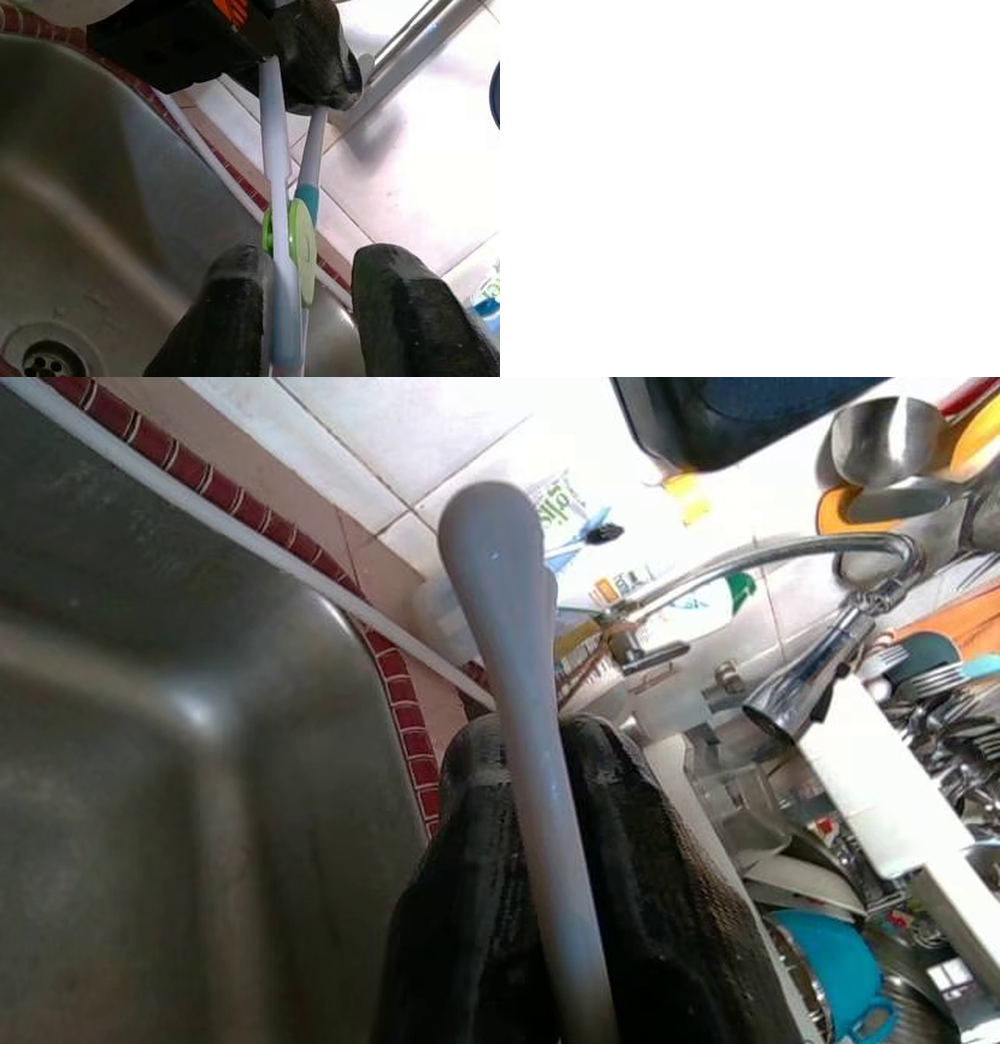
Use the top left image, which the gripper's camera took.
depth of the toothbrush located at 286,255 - 10.7 cm
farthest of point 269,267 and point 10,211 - point 10,211
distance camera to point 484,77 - 48.0 cm
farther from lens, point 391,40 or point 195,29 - point 391,40
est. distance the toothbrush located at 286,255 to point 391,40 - 41.2 cm
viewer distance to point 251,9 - 12.1 cm
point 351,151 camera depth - 51.9 cm
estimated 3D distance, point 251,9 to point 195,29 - 1.7 cm
